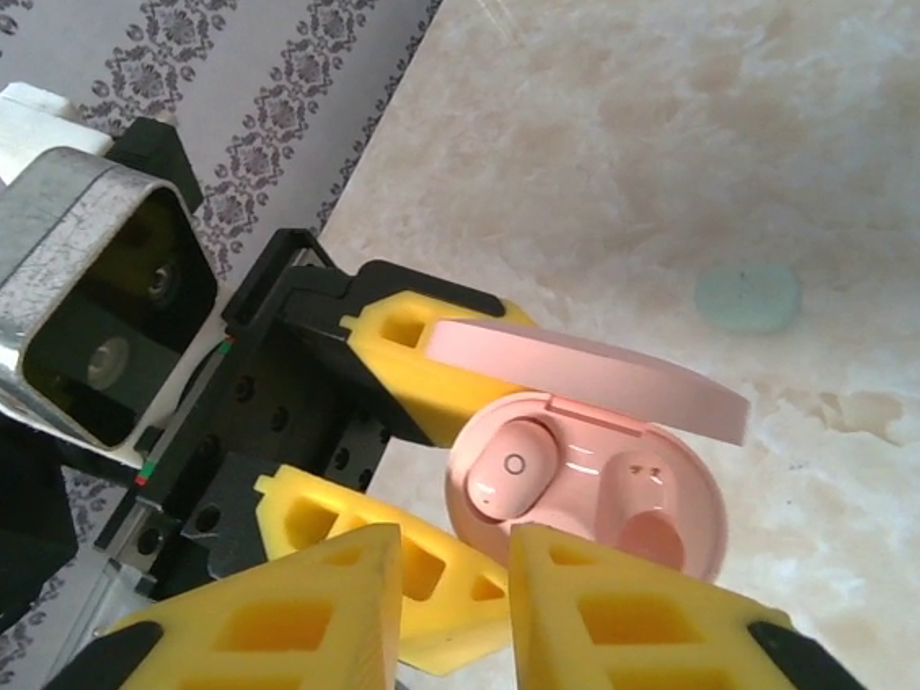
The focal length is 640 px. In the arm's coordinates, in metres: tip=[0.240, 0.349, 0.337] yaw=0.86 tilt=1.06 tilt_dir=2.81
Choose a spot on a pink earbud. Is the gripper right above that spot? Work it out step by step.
Pink earbud: at (511, 472)
Where the gripper would land: (794, 626)
Error right in the image ≈ -0.008 m
Error up in the image ≈ 0.020 m
Image right, in the arm's axes = (cos(yaw), sin(yaw)) = (cos(0.86), sin(0.86)) = (0.652, 0.758)
Image up, in the arm's axes = (-sin(yaw), cos(yaw)) = (-0.758, 0.652)
Move = error right × image right + error up × image up = -0.008 × (0.652, 0.758) + 0.020 × (-0.758, 0.652) = (-0.020, 0.007) m
Target = tip + move = (0.240, 0.349) + (-0.020, 0.007) = (0.220, 0.356) m
Length of the move = √((-0.020)² + 0.007²) = 0.021 m
Lined up (within 0.02 m)? 0.021 ≥ 0.02, so no
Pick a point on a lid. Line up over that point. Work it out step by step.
Lid: at (635, 385)
Where the gripper would land: (794, 626)
Error right in the image ≈ 0.027 m, after correcting for the viewing angle (in raw pixels, the point is left of the landing spot)
Error up in the image ≈ 0.024 m
Image right, in the arm's axes = (cos(yaw), sin(yaw)) = (cos(0.86), sin(0.86)) = (0.652, 0.758)
Image up, in the arm's axes = (-sin(yaw), cos(yaw)) = (-0.758, 0.652)
Move = error right × image right + error up × image up = 0.027 × (0.652, 0.758) + 0.024 × (-0.758, 0.652) = (-0.001, 0.036) m
Target = tip + move = (0.240, 0.349) + (-0.001, 0.036) = (0.239, 0.385) m
Length of the move = √((-0.001)² + 0.036²) = 0.036 m
Lined up before moving (within 0.02 m)? 0.036 ≥ 0.02, so no
